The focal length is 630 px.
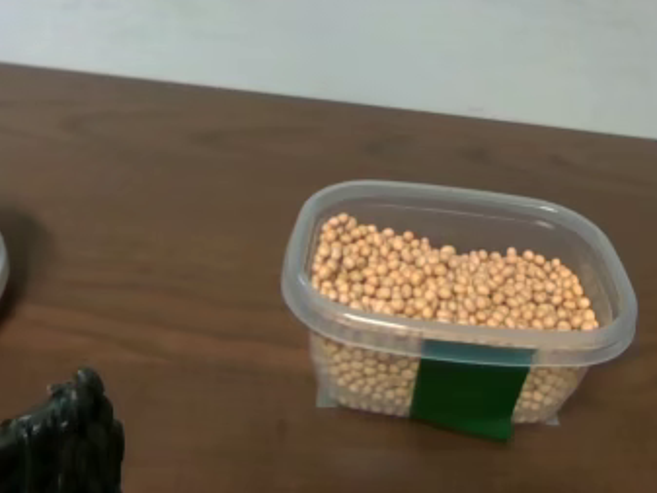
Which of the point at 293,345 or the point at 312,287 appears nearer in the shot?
the point at 312,287

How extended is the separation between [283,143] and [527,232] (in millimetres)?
256

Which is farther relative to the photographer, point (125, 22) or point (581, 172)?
point (125, 22)

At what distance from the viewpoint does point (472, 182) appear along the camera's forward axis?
1.662 ft

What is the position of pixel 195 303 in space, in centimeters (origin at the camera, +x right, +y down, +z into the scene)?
(-7.2, 3.1, 36.7)

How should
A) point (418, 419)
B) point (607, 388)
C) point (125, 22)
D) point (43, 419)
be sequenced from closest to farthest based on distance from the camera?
point (43, 419), point (418, 419), point (607, 388), point (125, 22)

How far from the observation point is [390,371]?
27.5 centimetres

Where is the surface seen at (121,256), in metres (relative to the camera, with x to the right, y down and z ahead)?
(-0.121, 0.005, 0.398)

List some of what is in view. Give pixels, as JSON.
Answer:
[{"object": "clear plastic tub", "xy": [461, 369]}]

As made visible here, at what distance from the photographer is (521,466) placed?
11.32 inches

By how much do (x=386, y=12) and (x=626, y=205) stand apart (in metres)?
0.27

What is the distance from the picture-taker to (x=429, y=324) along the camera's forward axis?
25.3cm

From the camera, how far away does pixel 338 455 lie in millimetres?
290

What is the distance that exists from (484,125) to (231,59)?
0.25 m

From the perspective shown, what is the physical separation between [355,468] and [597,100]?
1.559 ft

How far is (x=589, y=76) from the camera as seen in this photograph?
0.59 m

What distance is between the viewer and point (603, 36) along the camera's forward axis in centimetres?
56.6

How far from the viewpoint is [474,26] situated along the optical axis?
22.36 inches
